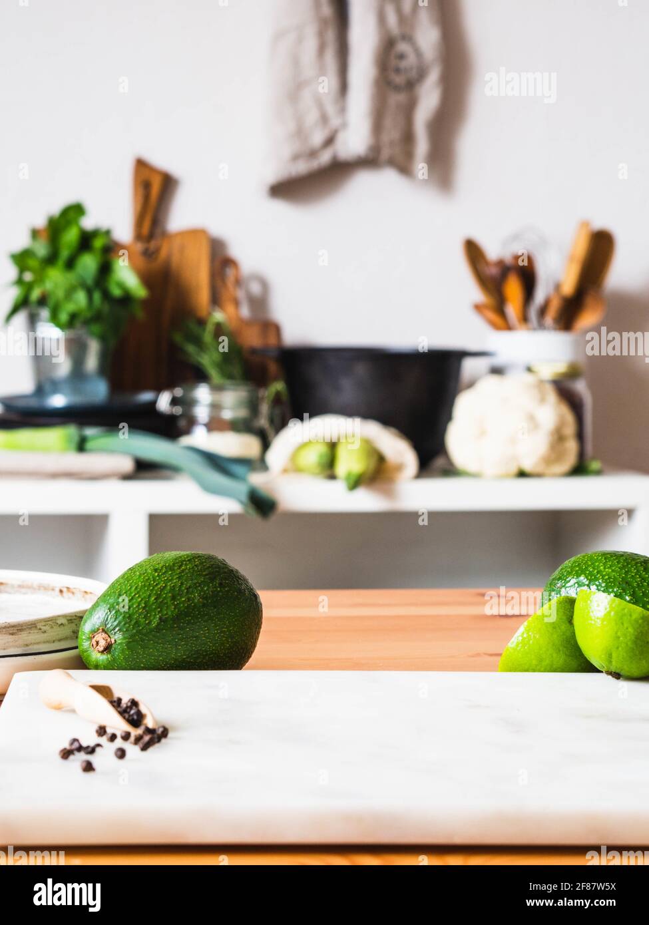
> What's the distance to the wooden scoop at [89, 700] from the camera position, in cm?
100.7
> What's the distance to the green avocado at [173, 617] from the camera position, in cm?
107.5
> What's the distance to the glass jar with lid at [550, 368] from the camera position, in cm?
194.3
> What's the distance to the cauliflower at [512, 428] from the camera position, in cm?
187.0
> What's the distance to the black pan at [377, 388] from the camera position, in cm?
190.2
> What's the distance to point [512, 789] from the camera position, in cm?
95.5
